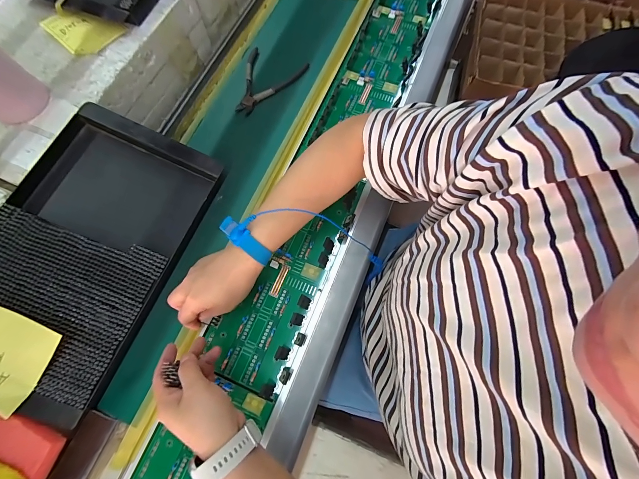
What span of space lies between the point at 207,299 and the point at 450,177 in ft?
0.926

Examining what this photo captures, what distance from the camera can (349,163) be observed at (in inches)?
13.69

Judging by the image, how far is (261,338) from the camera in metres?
0.391

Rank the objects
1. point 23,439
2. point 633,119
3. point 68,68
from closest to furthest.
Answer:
point 633,119, point 23,439, point 68,68

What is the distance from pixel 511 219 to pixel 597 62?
53.5cm

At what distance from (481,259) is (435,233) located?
0.216ft

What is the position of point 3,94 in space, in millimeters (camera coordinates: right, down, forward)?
(-443, -203, 408)

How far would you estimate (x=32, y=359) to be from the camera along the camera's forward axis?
1.086 feet

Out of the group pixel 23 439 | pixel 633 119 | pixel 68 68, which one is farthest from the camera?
pixel 68 68

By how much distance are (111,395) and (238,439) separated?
0.710 feet

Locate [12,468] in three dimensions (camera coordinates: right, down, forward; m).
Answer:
(-0.328, 0.245, 0.311)

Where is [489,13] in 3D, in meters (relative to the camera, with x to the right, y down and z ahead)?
(0.324, -0.432, 0.554)

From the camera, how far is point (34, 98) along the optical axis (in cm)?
43.2

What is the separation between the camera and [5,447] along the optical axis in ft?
1.048

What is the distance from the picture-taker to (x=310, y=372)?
36.8 centimetres

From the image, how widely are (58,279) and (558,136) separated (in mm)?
527

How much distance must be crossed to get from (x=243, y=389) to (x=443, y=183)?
33.9 cm

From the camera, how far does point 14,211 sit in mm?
374

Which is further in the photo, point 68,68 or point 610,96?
point 68,68

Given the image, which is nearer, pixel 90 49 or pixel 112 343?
pixel 112 343

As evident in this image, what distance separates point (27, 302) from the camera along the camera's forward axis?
0.352m

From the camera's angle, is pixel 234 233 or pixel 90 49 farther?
pixel 90 49

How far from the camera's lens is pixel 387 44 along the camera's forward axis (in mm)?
542
